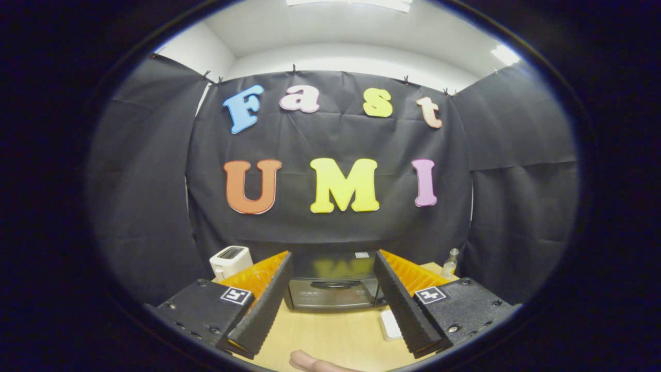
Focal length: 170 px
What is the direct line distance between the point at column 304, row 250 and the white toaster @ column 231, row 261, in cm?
37.4 centimeters
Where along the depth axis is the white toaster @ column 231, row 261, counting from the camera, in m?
0.489 meters
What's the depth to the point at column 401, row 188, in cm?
84.4 centimeters
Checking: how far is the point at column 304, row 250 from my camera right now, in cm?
76.2 centimeters
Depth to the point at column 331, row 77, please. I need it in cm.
85.4 centimeters
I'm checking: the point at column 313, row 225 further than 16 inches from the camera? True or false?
True
